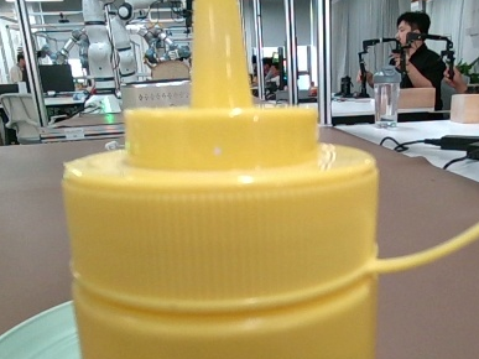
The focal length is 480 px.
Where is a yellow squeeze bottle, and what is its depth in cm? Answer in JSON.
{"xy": [223, 250], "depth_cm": 7.7}
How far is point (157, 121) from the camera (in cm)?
8.0
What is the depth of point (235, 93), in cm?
9.0
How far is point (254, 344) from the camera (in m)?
0.079
